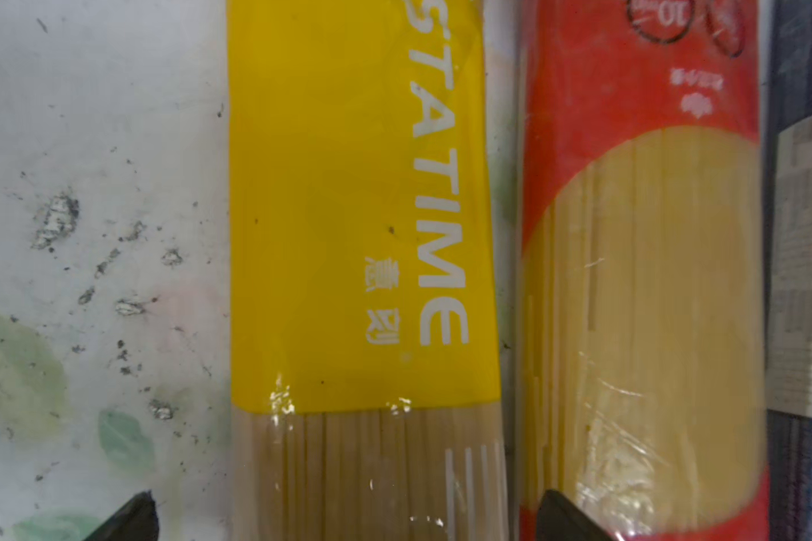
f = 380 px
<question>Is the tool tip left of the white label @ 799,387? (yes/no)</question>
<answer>Yes.</answer>
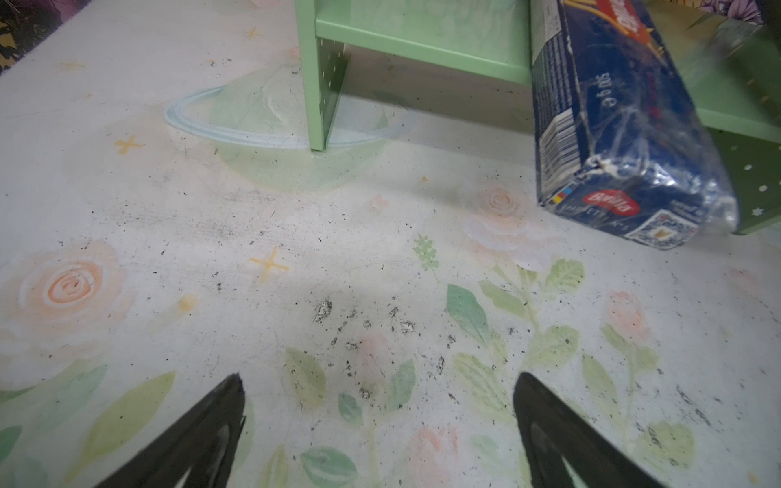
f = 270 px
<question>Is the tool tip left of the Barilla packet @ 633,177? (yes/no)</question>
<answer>Yes.</answer>
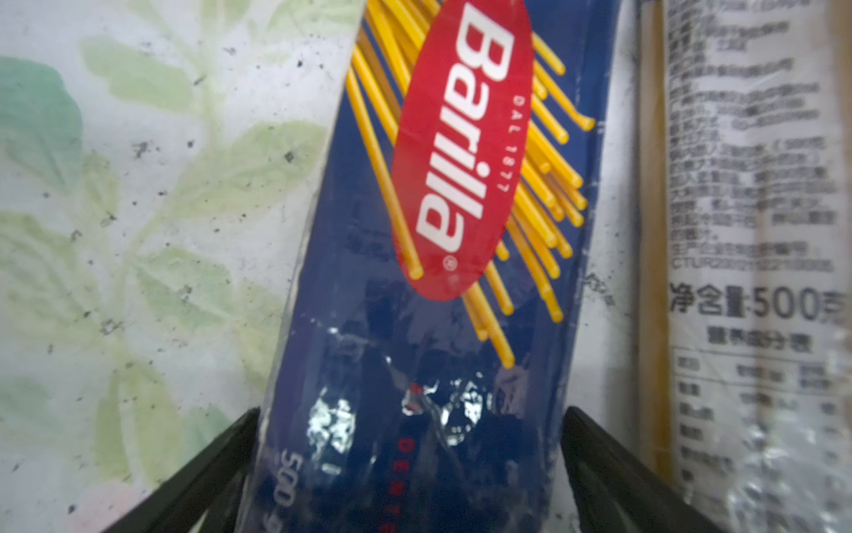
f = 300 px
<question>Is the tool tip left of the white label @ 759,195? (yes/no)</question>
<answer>Yes.</answer>
